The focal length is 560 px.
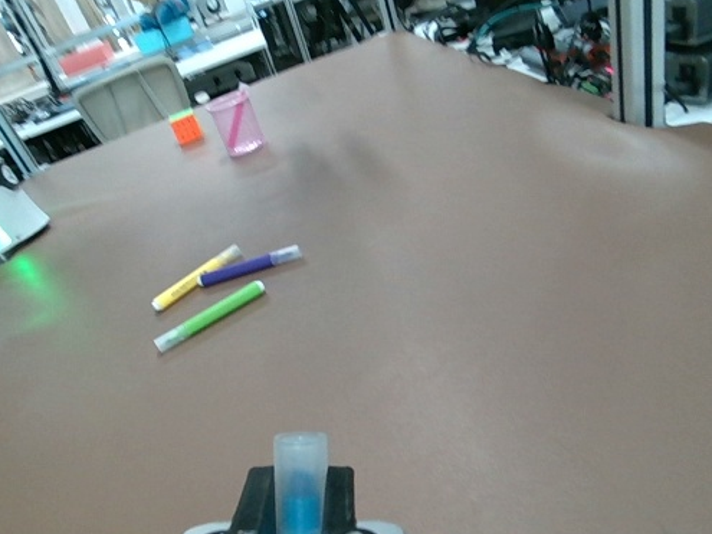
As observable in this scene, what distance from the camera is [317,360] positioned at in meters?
0.489

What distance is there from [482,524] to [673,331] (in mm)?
201

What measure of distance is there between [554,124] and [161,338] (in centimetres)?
57.4

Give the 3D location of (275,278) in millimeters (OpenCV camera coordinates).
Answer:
(-93, 14, 638)

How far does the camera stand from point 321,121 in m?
1.131

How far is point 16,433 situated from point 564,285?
537mm

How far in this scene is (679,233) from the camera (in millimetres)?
488

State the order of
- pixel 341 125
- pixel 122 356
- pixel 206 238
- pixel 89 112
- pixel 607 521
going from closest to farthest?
pixel 607 521
pixel 122 356
pixel 206 238
pixel 341 125
pixel 89 112

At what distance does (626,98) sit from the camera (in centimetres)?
65.9

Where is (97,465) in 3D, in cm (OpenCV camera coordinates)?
(-22.0, 16.9, 45.5)

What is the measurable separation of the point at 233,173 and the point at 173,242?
0.242m

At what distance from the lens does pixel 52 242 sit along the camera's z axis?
1017 millimetres

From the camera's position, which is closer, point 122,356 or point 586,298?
point 586,298

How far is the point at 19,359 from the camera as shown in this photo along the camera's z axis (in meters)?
0.660

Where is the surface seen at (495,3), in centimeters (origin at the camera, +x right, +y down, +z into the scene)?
(34.0, -64.3, 140.1)

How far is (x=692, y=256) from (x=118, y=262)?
0.729 m

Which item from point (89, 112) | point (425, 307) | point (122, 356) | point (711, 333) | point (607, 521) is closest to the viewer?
point (607, 521)

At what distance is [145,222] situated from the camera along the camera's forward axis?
946 millimetres

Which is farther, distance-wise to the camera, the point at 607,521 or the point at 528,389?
the point at 528,389

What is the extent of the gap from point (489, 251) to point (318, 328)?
7.26 inches

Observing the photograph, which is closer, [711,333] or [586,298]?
[711,333]

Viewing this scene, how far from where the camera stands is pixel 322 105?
4.022ft

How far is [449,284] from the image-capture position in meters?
0.527
